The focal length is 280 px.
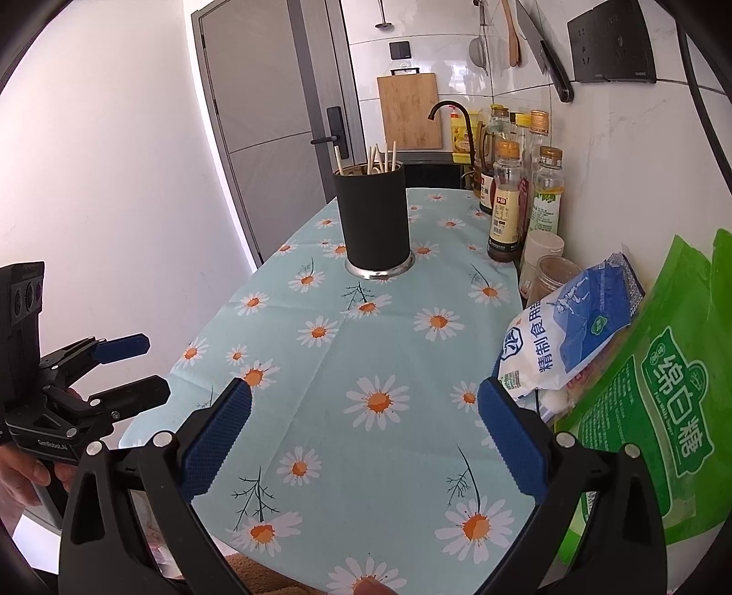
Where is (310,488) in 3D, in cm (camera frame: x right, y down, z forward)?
(-4.6, 16.2, 20.5)

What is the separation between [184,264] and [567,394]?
173.3cm

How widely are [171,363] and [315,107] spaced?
1.603 meters

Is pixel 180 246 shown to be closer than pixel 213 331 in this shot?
No

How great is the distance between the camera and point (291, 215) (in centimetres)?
157.9

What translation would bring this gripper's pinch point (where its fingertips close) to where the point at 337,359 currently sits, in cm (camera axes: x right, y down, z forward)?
(-3.1, 2.8, 19.4)

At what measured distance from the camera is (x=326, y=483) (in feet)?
0.685

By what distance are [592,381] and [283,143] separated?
1.574m

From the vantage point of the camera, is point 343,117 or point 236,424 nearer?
point 236,424

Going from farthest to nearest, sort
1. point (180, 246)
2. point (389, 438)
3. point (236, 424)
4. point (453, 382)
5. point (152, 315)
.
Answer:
point (180, 246) → point (152, 315) → point (453, 382) → point (389, 438) → point (236, 424)

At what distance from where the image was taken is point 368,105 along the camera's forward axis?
1040mm

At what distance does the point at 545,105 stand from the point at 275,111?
132.8 cm

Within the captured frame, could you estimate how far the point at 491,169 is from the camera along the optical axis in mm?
531

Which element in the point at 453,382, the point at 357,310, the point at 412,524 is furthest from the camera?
the point at 357,310

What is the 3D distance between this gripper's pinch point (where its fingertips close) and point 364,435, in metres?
0.143

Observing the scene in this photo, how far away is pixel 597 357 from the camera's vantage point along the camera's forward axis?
156 millimetres

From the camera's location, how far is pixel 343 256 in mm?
512

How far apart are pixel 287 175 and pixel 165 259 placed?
828 mm

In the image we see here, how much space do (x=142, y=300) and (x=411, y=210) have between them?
1.379 meters

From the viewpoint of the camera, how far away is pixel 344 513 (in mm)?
185

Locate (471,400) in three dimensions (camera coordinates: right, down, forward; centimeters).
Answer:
(10.8, 9.6, 25.2)

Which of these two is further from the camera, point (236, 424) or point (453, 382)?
point (453, 382)

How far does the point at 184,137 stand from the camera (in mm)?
1155

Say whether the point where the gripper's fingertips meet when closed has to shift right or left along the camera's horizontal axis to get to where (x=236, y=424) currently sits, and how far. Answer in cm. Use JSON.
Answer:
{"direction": "left", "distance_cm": 5.0}

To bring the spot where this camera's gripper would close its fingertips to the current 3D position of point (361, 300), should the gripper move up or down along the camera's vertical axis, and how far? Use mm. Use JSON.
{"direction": "up", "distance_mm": 41}

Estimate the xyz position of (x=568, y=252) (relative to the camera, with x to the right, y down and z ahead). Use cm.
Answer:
(28.8, -7.2, 31.1)

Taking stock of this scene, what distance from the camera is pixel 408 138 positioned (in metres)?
1.076
